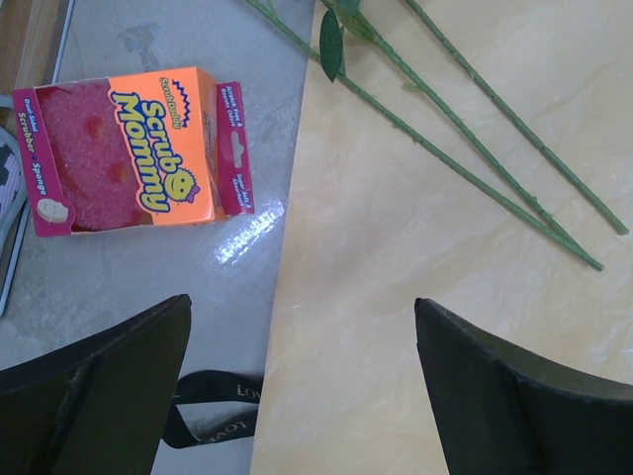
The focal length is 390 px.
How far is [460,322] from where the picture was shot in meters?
0.11

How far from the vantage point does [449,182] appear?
28.7 cm

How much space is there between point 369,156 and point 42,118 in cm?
23.1

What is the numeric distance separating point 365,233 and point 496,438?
22.0 centimetres

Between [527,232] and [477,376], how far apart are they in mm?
233

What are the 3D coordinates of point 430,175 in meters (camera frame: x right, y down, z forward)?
(0.080, -0.049, 0.288)

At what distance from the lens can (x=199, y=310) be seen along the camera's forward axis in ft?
1.02

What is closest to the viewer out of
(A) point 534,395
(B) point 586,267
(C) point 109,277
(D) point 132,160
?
(A) point 534,395

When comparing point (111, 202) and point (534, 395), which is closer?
point (534, 395)

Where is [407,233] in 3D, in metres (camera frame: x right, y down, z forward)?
(0.065, -0.006, 0.293)

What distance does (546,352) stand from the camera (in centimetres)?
29.6

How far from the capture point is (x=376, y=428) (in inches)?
12.29

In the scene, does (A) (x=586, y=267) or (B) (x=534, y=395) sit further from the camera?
(A) (x=586, y=267)

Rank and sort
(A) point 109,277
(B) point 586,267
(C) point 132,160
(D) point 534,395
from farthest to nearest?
(A) point 109,277, (B) point 586,267, (C) point 132,160, (D) point 534,395

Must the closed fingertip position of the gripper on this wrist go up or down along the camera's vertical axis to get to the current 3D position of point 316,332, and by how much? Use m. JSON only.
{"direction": "down", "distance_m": 0.049}

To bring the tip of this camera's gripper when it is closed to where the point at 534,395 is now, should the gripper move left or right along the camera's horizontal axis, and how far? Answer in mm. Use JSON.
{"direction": "right", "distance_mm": 45}

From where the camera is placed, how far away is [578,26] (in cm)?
26.8

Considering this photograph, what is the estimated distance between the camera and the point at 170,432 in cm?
30.9

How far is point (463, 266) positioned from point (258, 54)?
0.22 m

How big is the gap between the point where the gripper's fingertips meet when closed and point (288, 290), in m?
0.16

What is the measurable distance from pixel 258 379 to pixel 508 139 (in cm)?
26.9

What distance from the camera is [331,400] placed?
1.022 feet

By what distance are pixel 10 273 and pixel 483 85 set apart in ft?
1.31

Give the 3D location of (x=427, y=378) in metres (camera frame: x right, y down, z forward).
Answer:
(0.035, 0.047, 0.130)

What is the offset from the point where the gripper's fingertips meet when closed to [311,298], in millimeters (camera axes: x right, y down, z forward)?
(-1, 21, 155)

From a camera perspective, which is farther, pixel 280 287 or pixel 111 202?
pixel 280 287

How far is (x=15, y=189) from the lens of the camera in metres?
0.28
